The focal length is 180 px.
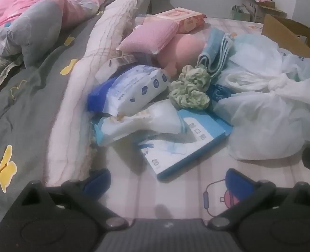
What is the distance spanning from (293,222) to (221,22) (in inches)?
26.30

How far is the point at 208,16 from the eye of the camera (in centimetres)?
166.3

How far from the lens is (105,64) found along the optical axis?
0.282m

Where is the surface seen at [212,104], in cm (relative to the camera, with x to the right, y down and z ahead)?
(8.5, -3.1, 25.2)

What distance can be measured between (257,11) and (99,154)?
70.96 inches

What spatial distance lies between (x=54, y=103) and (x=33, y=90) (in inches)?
4.11

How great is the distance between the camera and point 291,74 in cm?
18.5

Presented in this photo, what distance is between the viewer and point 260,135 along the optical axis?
19.5 centimetres

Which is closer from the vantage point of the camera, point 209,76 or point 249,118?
point 249,118

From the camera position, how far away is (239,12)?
1.386 m

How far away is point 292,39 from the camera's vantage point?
0.242 meters

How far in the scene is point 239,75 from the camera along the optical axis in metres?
0.232

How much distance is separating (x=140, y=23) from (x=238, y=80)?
453 mm

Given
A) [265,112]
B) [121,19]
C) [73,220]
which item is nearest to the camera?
[73,220]

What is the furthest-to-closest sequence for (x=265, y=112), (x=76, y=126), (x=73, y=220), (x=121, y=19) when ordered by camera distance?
(x=121, y=19), (x=76, y=126), (x=265, y=112), (x=73, y=220)

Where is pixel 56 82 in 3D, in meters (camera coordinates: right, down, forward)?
(-0.183, -0.078, 0.286)

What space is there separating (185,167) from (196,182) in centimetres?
2.6

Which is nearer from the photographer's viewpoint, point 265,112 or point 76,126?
point 265,112

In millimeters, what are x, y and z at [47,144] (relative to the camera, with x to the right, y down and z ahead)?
(-142, 24, 202)

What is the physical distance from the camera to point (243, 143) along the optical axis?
0.214 meters

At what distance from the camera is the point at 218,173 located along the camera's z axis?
22.2 centimetres

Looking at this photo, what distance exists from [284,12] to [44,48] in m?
1.872

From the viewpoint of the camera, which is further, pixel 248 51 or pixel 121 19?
pixel 121 19
